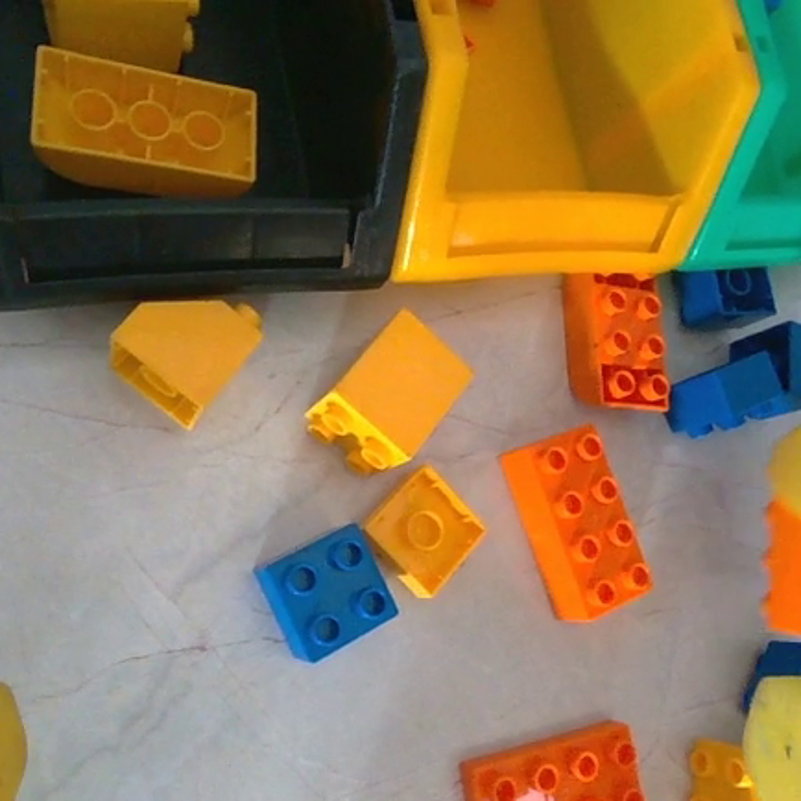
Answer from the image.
- Is the blue lego at (327,595) or is the yellow-orange bin at (582,120) the farther one from the camera?
(A) the yellow-orange bin
(B) the blue lego
- A
- Depth of the yellow brick at (176,349) from the viewer?
(A) 285 millimetres
(B) 199 millimetres
- B
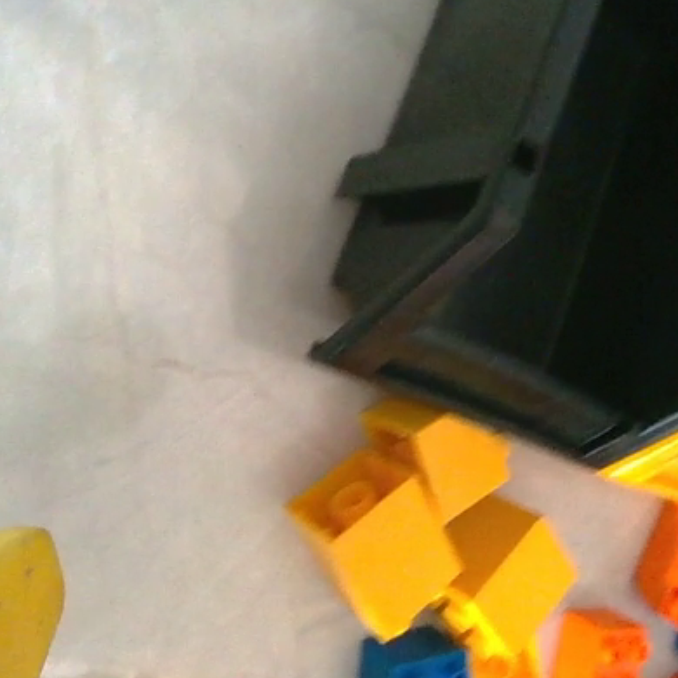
- Is the blue brick at (414,675) or is the orange brick at (666,569) the farther one from the camera?
(A) the orange brick
(B) the blue brick
- A
- Depth of the black bin from the viewer?
(A) 265 millimetres
(B) 167 millimetres
- A
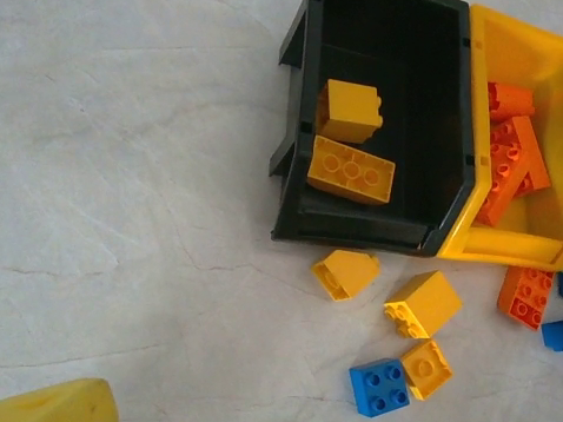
- Is the yellow-orange bin or is the yellow brick at (425,302) the farther one from the camera?
(A) the yellow-orange bin
(B) the yellow brick
- A
- Depth of the blue lego at (378,381) from the viewer?
(A) 1234 millimetres
(B) 153 millimetres
(C) 307 millimetres
(D) 616 millimetres
- C
